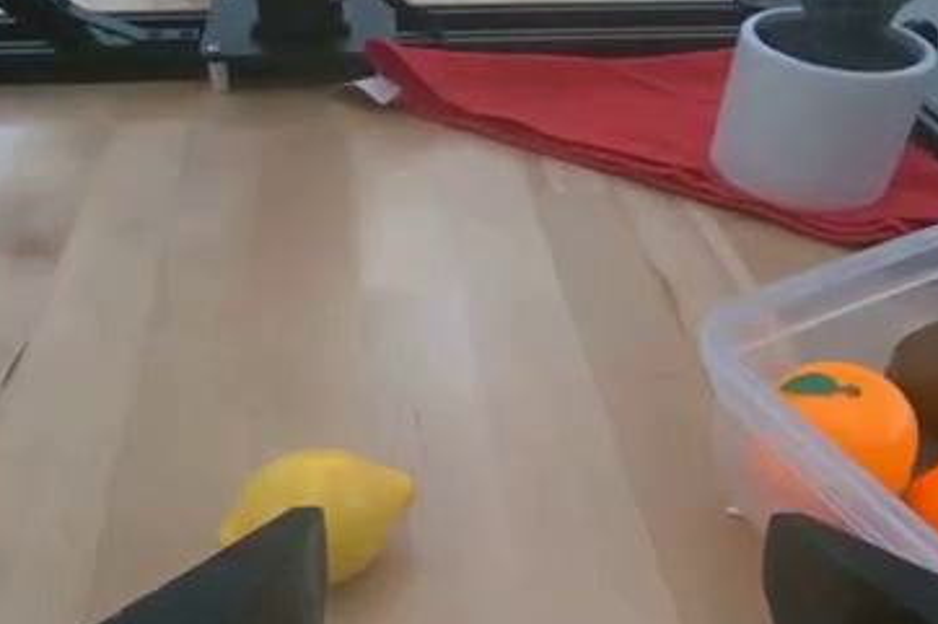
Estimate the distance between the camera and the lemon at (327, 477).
25.9 centimetres

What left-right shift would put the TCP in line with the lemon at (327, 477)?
5.4 centimetres to the left

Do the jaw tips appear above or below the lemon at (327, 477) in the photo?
below

